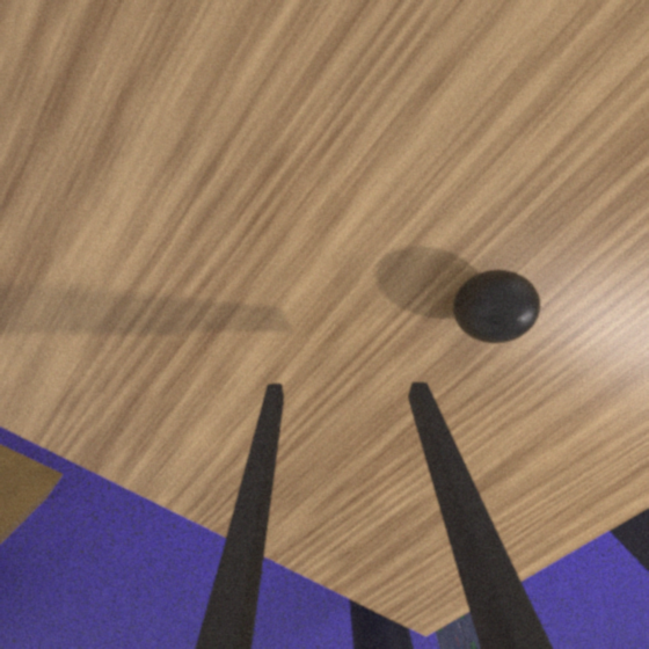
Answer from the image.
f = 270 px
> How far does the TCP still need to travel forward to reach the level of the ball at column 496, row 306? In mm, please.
23 millimeters
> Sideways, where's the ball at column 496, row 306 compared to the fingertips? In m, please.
right 0.072 meters
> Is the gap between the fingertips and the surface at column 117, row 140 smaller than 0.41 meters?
yes
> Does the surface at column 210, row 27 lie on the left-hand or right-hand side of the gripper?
left
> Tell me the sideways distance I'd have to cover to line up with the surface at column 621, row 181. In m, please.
right 0.149 meters
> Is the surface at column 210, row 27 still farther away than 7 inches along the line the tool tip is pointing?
no
